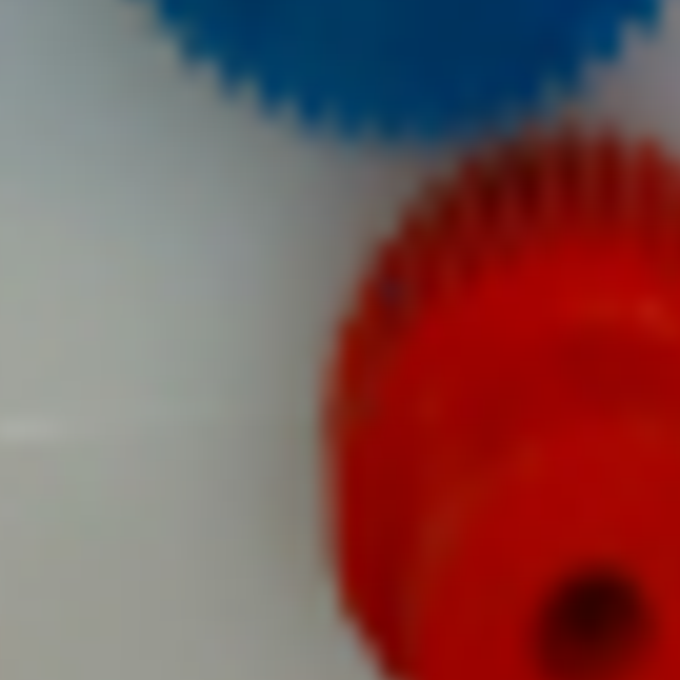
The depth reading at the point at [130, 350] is 0.287 m.
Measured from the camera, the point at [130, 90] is 0.269 m away.
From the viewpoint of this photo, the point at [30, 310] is 0.283 m away.
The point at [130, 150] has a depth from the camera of 0.273 m.
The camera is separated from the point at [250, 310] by 0.286 m.
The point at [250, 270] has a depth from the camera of 0.283 m.
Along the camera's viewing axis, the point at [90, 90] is 0.268 m out.
